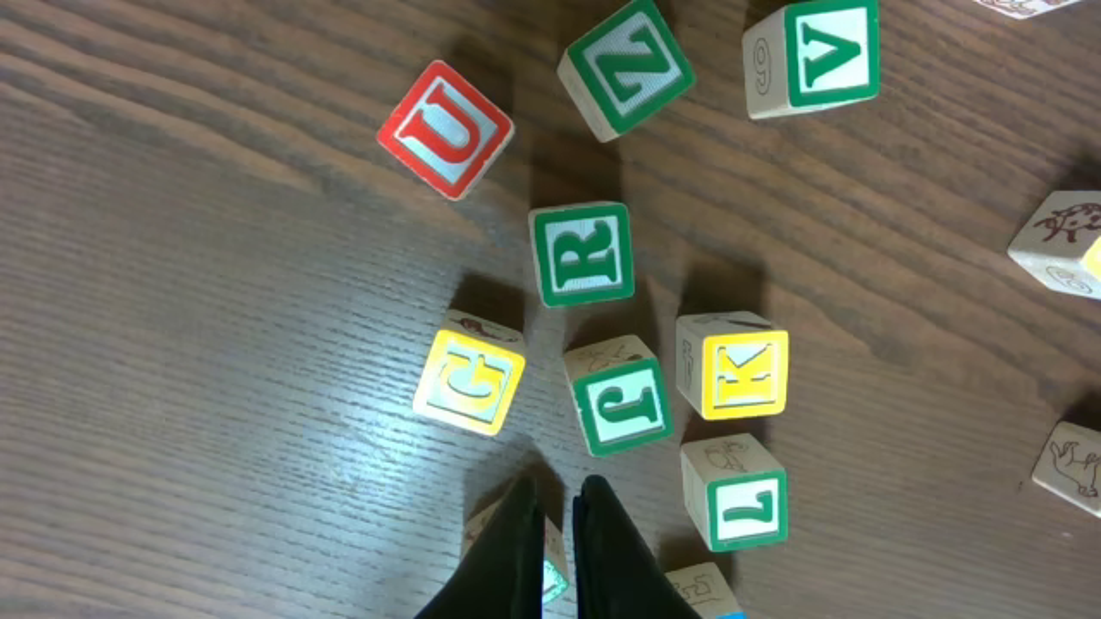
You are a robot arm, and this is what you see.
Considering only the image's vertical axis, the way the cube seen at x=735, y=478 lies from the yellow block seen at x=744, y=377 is down.
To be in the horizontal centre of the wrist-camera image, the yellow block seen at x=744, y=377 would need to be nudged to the left.
